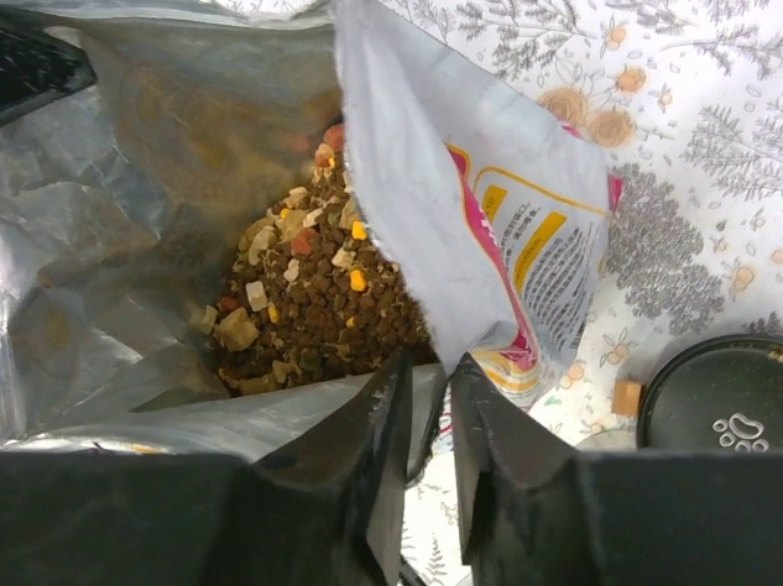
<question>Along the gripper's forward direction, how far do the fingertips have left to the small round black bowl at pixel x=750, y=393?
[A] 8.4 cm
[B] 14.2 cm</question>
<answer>[A] 8.4 cm</answer>
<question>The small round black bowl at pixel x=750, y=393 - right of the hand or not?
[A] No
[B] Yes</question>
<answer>[B] Yes</answer>
